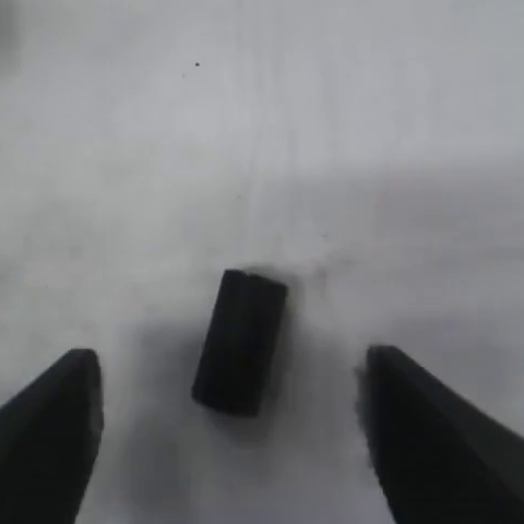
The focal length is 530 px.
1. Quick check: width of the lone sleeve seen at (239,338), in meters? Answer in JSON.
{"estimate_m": 0.019}
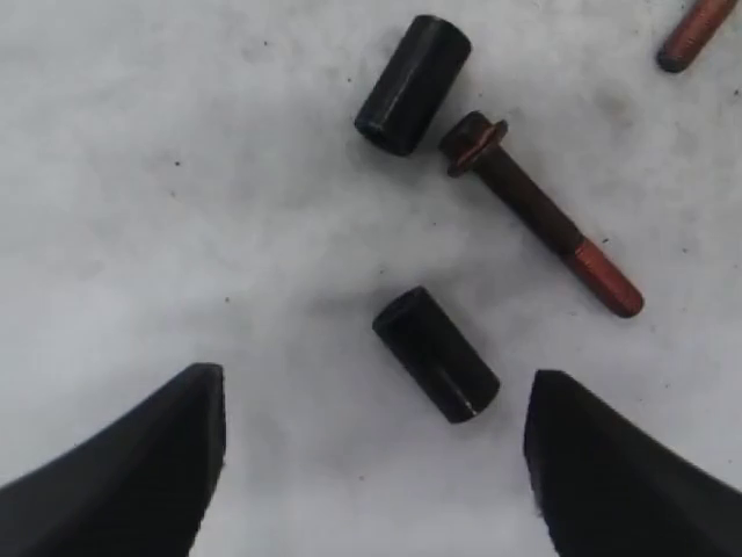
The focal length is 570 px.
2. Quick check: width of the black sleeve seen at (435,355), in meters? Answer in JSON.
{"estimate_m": 0.017}
